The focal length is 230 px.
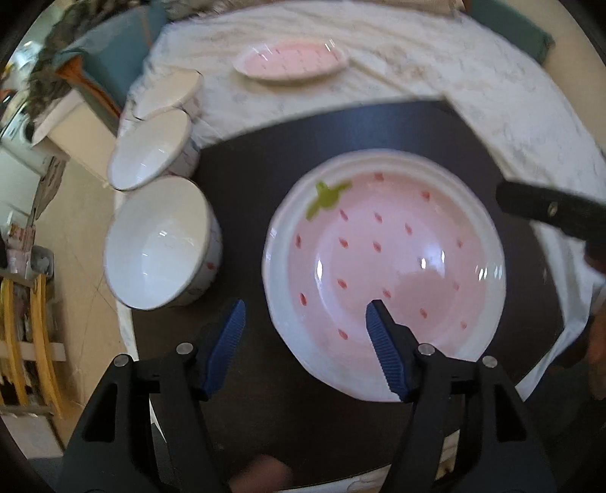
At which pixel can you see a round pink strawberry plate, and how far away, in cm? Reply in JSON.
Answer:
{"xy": [386, 265], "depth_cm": 18.0}

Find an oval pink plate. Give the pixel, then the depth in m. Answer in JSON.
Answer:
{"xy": [291, 61], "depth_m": 0.316}

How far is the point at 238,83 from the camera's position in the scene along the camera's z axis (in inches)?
11.76

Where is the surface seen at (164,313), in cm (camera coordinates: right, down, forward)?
(-13.7, 6.9, 19.1)

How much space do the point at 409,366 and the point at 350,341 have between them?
3.84 inches

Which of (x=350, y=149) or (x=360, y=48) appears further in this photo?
(x=360, y=48)

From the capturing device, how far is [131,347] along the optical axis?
184mm

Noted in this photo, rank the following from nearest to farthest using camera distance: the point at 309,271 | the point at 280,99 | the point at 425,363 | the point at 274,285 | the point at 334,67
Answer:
the point at 425,363 < the point at 274,285 < the point at 309,271 < the point at 280,99 < the point at 334,67

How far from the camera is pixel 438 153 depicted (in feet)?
0.758

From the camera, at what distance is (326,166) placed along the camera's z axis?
0.180 meters

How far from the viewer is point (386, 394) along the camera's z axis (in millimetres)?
120

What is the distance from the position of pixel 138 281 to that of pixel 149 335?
0.060m

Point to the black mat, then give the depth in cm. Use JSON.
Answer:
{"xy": [333, 137], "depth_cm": 24.5}

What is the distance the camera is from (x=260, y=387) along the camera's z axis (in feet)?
0.547

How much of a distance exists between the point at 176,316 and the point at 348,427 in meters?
0.185

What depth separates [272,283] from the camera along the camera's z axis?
0.496ft

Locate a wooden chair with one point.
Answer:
[41, 335]

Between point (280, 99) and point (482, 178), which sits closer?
point (482, 178)

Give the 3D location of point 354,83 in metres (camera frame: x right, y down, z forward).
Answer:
(0.074, -0.239, 0.283)

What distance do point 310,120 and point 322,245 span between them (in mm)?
169

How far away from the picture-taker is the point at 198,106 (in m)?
0.259
